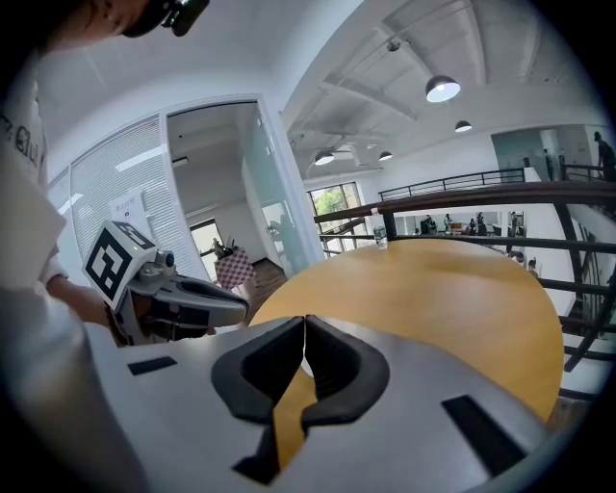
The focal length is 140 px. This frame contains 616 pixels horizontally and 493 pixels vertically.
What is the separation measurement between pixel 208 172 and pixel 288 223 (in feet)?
11.21

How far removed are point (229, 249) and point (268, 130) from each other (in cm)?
216.4

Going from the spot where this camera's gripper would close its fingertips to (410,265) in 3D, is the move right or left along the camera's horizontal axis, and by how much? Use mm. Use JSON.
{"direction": "right", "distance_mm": 417}

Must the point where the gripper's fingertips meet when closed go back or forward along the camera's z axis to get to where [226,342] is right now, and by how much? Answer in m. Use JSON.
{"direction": "back", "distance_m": 0.044}

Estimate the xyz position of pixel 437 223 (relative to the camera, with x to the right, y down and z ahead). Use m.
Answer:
(5.246, -0.674, 4.632)

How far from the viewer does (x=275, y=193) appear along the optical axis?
5.079 ft

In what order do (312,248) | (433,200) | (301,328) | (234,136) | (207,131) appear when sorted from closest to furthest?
1. (301,328)
2. (433,200)
3. (312,248)
4. (207,131)
5. (234,136)

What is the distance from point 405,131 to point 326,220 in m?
6.46

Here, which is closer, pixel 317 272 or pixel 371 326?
pixel 371 326

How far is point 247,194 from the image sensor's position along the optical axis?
3719 millimetres

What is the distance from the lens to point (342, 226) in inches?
228.77

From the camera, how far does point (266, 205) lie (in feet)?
6.50

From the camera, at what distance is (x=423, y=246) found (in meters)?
0.59

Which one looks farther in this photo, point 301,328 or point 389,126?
point 389,126

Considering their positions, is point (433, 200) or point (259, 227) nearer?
point (433, 200)

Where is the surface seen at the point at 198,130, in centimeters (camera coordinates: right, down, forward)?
(-228.9, -233.2, 217.4)

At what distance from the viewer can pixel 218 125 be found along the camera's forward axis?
7.691 ft

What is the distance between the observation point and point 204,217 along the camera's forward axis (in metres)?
3.41

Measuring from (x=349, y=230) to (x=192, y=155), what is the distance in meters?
6.04

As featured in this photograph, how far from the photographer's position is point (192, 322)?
10.7 cm

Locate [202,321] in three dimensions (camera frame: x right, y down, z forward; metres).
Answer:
(-0.103, 0.080, 0.114)

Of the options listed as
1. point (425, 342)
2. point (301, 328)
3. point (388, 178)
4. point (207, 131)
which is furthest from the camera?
point (388, 178)

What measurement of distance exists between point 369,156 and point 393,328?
529.8cm

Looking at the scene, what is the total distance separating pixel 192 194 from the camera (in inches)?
122.55

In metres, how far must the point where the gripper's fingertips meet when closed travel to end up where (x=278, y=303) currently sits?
0.52

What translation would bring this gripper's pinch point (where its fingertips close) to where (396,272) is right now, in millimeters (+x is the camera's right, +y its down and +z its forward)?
(346, 70, 386)

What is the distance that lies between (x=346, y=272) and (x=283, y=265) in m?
1.82
